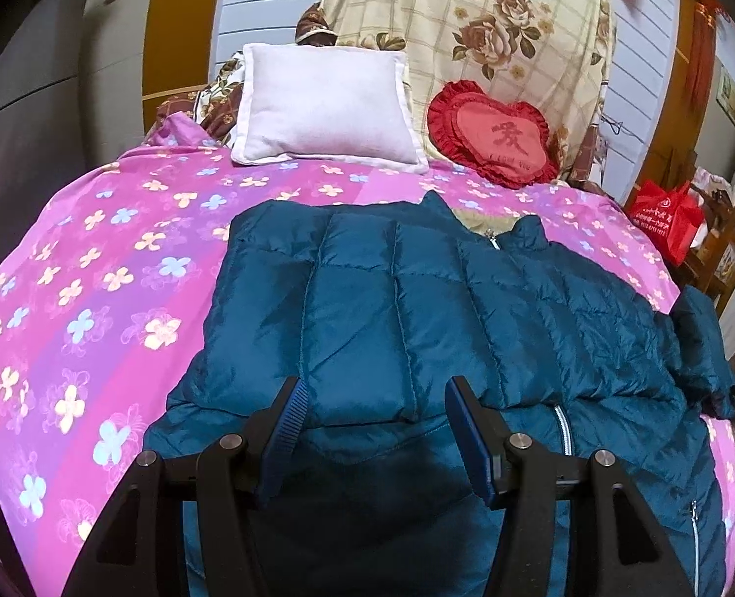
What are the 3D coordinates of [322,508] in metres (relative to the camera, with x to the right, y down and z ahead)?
(-0.023, 0.101, 0.120)

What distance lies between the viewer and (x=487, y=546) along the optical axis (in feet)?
0.35

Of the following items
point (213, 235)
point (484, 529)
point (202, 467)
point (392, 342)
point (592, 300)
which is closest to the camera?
point (202, 467)

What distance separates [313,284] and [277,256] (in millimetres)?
36

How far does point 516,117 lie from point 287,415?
1.02m

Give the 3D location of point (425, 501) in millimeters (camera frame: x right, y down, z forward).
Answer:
(29, 104, 128)

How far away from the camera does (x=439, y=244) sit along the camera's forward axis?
26.5cm

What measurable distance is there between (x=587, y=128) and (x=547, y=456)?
1.04 metres

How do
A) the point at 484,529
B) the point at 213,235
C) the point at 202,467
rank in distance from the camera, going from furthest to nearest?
the point at 213,235, the point at 484,529, the point at 202,467

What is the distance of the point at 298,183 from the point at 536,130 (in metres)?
0.82

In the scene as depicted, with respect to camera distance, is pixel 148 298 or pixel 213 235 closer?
pixel 148 298

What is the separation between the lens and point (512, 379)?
168mm

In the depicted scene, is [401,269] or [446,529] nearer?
[446,529]

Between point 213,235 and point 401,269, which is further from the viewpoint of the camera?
point 213,235

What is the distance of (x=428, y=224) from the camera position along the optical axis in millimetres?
320

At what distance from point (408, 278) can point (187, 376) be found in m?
0.16

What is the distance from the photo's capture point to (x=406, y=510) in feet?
0.41

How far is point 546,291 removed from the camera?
0.25m

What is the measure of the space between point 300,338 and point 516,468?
134 mm

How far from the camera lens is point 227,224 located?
0.34 m

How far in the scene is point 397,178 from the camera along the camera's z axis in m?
0.52

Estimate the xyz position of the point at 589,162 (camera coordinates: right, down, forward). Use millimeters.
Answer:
(707, -444, 710)

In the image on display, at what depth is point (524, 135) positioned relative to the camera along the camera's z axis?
2.439ft
